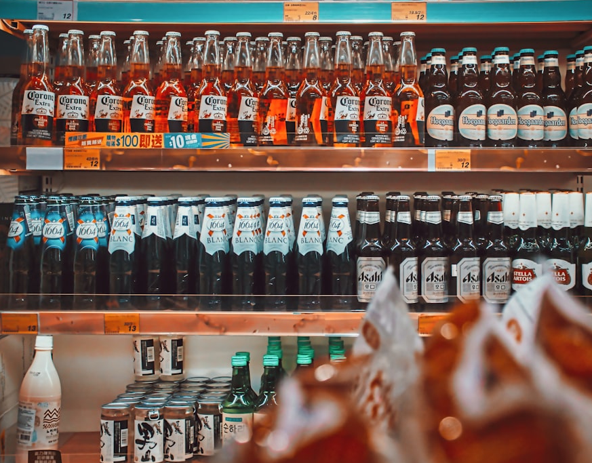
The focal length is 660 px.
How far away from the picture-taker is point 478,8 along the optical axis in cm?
175

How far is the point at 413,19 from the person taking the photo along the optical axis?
68.9 inches

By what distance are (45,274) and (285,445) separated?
1.79 m

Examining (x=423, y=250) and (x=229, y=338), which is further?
(x=229, y=338)

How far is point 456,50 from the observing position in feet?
7.21

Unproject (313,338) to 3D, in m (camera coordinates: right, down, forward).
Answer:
(0.06, 0.37, 2.26)

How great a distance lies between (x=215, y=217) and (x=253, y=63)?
0.50 m

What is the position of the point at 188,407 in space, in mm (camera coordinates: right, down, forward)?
(-308, 502, 1890)

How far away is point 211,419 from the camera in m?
1.90

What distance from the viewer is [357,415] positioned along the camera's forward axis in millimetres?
261

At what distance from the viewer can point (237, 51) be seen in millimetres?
1967

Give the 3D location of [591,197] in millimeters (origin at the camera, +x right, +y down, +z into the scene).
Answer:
(826, -95, 1820)

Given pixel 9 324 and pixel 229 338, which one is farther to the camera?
pixel 229 338

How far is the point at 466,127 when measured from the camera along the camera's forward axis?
6.04ft

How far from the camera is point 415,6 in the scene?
1.75 m

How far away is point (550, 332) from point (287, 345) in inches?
79.8

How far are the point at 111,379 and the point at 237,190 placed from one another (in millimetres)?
788

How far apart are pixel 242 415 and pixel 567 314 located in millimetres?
1717

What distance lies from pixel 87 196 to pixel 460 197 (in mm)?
1105

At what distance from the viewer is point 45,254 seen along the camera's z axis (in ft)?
6.25

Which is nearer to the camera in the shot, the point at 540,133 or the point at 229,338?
the point at 540,133
